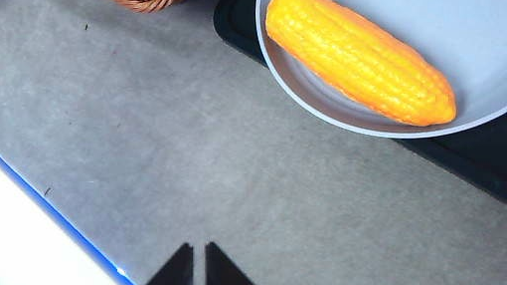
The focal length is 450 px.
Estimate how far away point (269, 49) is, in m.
0.318
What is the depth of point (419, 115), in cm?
26.7
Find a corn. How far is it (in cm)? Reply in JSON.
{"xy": [353, 55], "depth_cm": 27.6}
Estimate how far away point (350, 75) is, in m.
0.280
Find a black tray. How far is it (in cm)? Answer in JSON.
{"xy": [472, 153], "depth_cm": 28.0}
